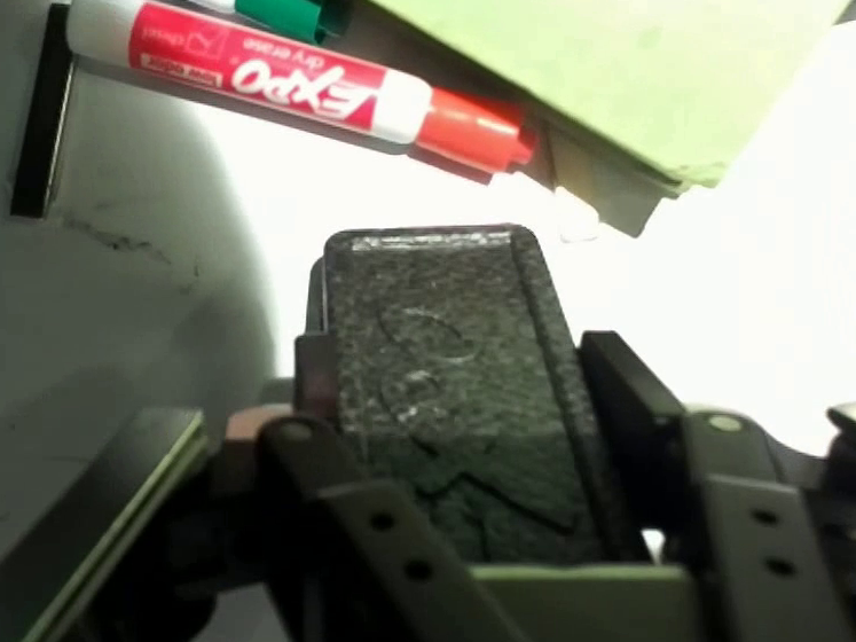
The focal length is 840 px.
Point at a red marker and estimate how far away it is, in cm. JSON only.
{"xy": [136, 32], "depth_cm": 21.0}
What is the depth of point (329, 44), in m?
0.216
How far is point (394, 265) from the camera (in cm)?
17.3
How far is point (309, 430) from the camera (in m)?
0.123
